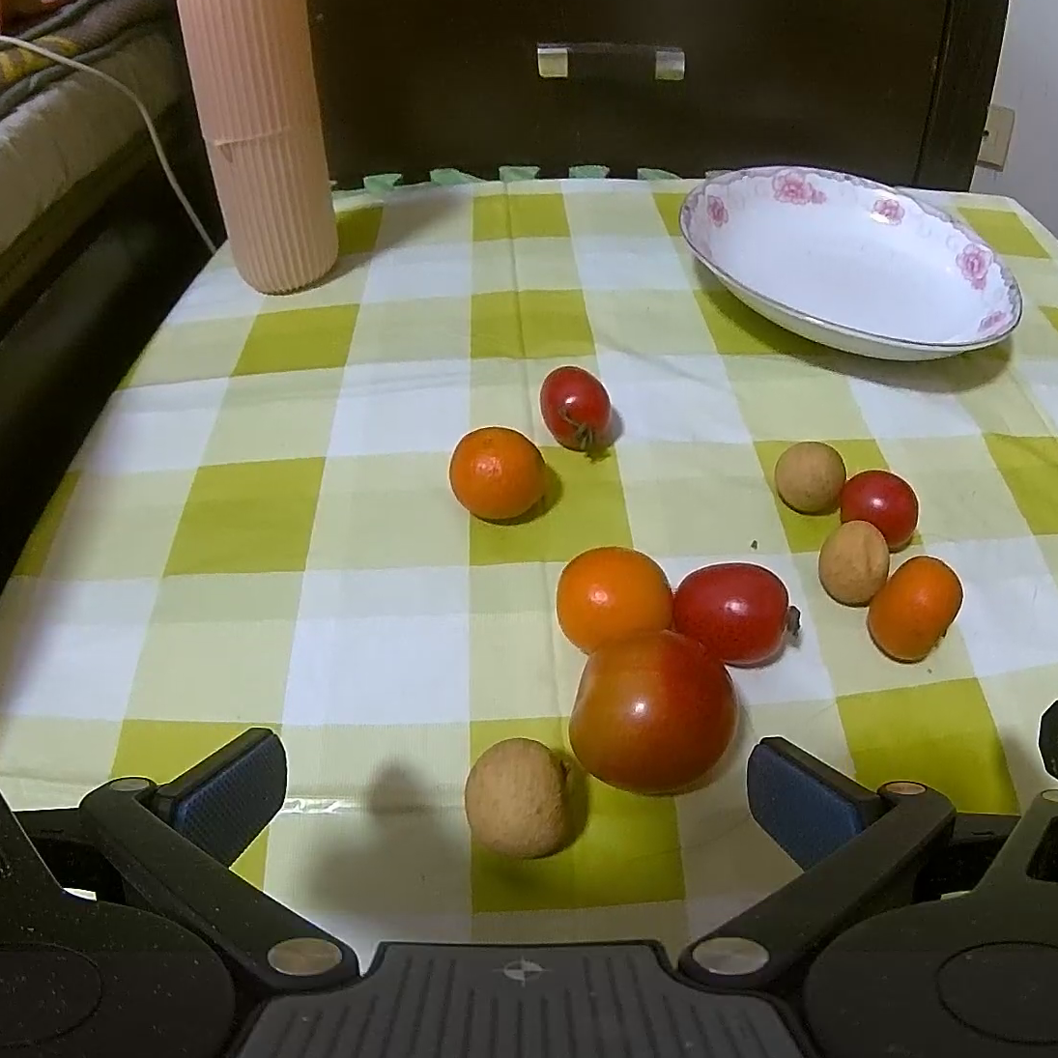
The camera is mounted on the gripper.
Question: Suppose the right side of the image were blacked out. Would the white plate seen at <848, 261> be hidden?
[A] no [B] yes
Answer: B

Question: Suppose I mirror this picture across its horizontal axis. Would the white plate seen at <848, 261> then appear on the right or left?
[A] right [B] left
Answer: A

